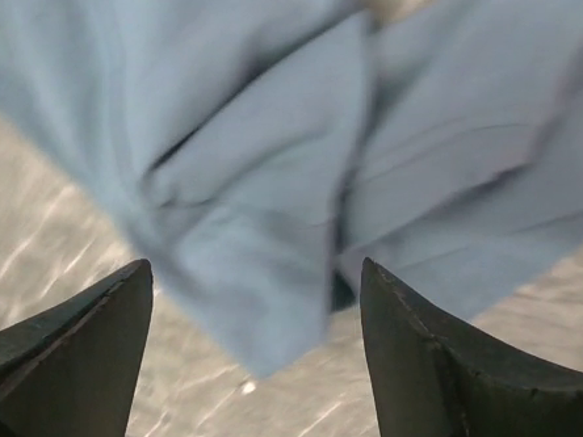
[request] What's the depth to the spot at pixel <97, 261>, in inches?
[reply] 12.0 in
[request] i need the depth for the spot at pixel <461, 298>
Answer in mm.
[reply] 286 mm
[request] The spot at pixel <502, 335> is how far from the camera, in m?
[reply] 0.291 m
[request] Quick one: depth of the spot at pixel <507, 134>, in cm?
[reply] 21.0 cm
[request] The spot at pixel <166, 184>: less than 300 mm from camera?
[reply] Yes
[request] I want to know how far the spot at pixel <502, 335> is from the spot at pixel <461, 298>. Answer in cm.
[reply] 3.3 cm
